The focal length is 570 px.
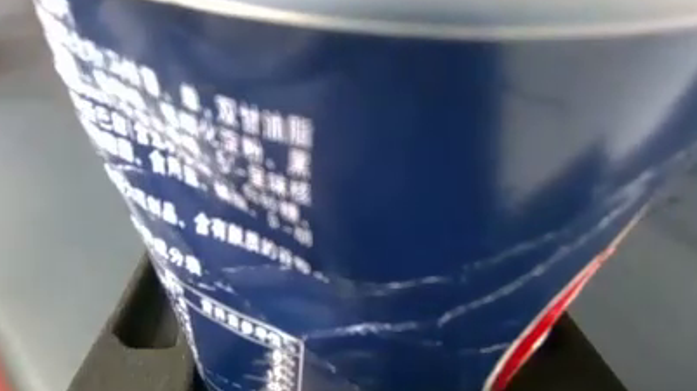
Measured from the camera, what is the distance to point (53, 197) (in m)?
0.297

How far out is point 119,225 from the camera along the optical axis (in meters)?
0.288

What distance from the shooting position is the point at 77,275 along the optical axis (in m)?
0.267

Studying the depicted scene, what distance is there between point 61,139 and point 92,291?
0.369 ft

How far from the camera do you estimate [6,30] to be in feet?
1.288

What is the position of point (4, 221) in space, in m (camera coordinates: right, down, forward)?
(-0.183, 0.014, 0.284)

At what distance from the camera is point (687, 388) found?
10.07 inches

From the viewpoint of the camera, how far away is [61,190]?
30.1 cm

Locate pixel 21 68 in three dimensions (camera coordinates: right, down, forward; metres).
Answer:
(-0.222, -0.087, 0.365)

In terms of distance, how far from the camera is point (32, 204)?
293 millimetres

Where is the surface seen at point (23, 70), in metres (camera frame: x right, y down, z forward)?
(-0.220, -0.085, 0.365)

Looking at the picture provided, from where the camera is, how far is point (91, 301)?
0.259m

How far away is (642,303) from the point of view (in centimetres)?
28.0
